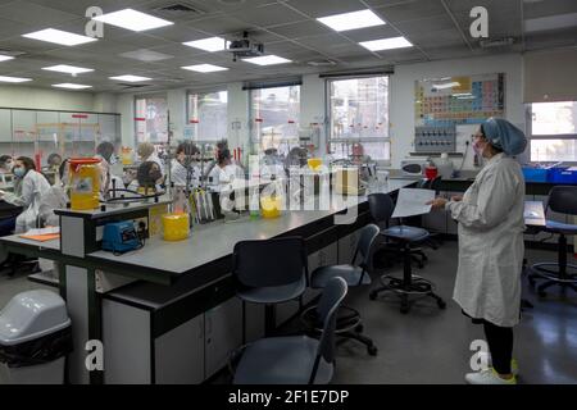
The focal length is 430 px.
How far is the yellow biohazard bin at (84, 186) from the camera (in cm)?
230.3
